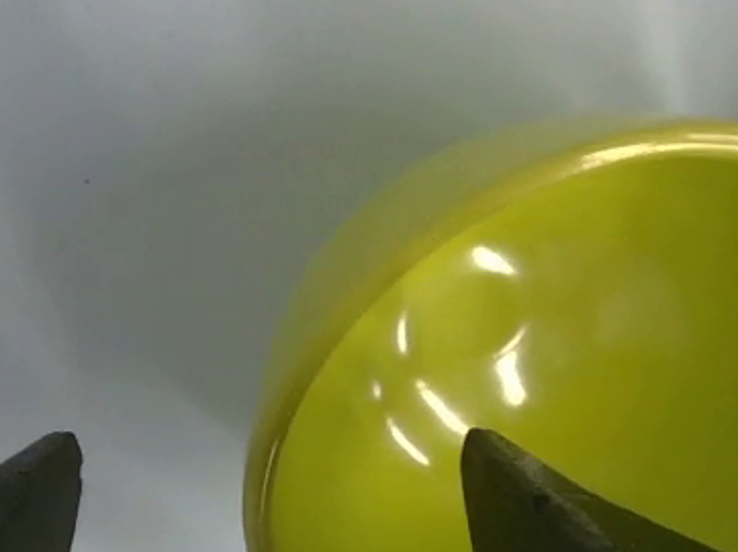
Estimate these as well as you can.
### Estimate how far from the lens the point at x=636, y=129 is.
0.105 m.

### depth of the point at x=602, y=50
0.158 m.

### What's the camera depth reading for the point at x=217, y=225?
0.152 m.

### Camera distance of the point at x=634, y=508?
0.167 m.

